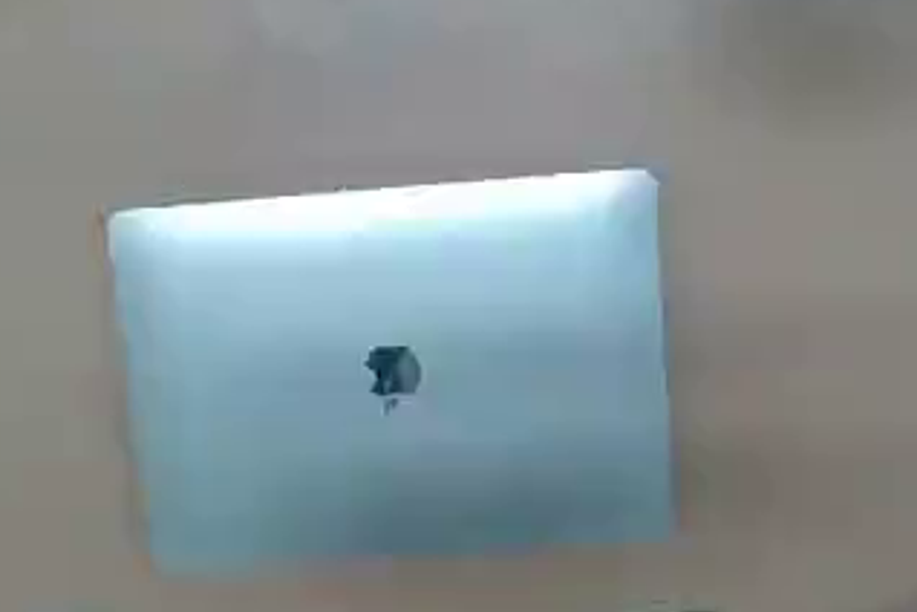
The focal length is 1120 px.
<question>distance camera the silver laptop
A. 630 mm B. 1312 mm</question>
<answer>A</answer>
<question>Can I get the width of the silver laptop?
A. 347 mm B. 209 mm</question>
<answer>B</answer>
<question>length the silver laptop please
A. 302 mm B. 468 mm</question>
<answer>A</answer>
